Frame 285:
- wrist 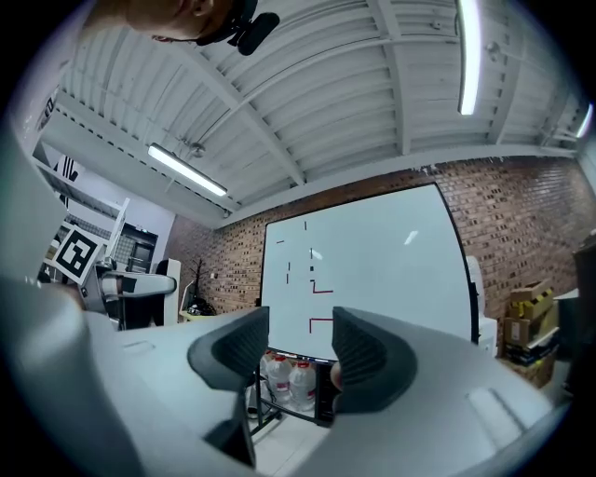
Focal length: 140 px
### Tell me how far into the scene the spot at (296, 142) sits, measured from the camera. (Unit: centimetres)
~164.4 centimeters

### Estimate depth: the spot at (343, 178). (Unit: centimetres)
~179.6 centimeters

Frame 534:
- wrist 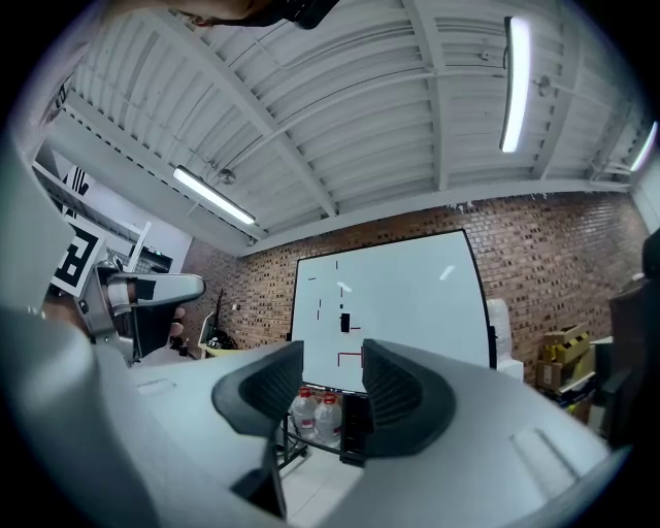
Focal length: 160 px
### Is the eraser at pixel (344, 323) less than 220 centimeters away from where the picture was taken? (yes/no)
Yes

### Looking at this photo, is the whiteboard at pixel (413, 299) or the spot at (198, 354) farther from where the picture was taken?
The spot at (198, 354)

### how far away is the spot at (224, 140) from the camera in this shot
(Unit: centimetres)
~127.7 centimeters

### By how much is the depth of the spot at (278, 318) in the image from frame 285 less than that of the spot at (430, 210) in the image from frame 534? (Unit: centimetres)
85.7 centimeters

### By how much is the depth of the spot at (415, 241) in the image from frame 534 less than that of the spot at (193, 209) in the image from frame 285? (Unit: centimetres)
147.1 centimeters

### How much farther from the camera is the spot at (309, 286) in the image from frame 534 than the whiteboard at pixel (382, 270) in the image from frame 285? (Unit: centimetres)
49.5 centimeters

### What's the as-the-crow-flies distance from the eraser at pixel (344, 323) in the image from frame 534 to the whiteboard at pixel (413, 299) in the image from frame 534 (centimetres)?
~41.5 centimeters

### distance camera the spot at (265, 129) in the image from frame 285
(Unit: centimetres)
~136.7 centimeters

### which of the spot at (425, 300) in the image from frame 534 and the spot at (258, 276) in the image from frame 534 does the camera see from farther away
The spot at (258, 276) in the image from frame 534

